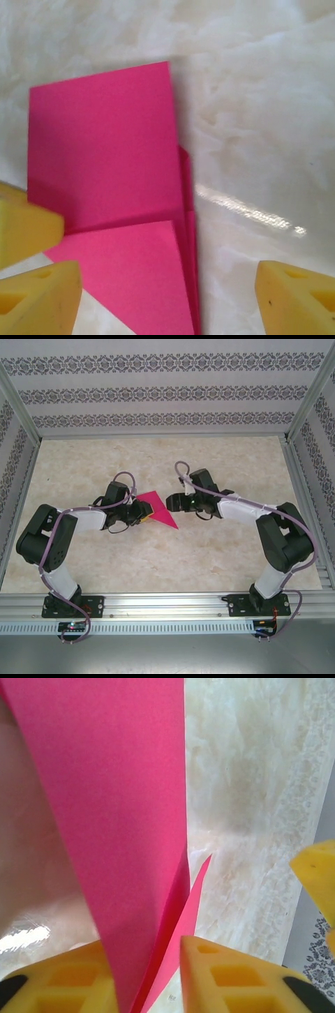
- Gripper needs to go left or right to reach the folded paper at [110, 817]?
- Should be left.
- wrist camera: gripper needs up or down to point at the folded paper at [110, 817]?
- Up, as the camera sees it.
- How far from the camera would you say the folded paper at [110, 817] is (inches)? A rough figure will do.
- Around 4in.
